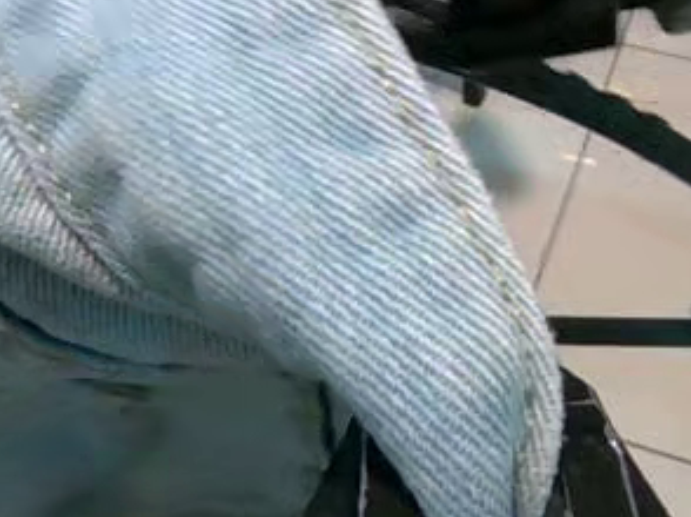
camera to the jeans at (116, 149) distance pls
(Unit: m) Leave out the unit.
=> 0.089
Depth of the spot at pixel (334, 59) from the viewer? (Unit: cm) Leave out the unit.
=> 8.1
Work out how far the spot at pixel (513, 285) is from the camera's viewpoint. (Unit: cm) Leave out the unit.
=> 7.5
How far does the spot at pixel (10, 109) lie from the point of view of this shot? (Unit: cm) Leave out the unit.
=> 9.9
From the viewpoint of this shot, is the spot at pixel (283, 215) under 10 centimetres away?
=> yes
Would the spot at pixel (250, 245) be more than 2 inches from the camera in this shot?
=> yes
